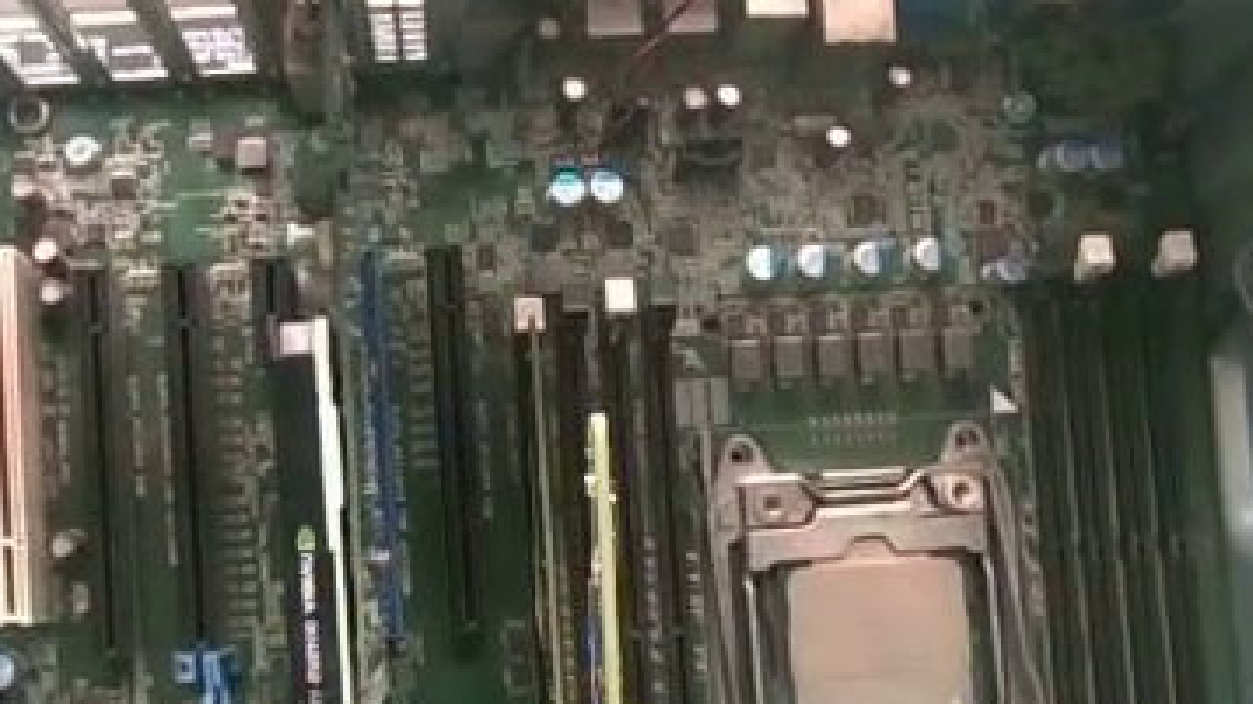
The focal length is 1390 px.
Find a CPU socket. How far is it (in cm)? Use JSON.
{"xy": [876, 684], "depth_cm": 32.5}
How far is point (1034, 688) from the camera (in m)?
0.330
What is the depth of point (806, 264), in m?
0.330
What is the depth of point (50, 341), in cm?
32.4
